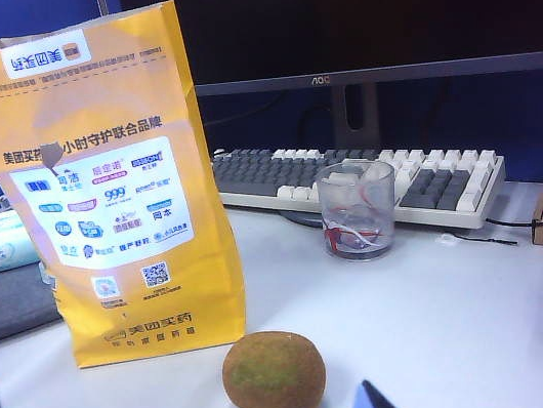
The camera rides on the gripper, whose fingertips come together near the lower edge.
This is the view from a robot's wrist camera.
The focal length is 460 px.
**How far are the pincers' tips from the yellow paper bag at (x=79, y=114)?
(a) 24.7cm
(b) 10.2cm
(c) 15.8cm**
(a)

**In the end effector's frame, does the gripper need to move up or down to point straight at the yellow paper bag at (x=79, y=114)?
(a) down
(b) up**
(a)

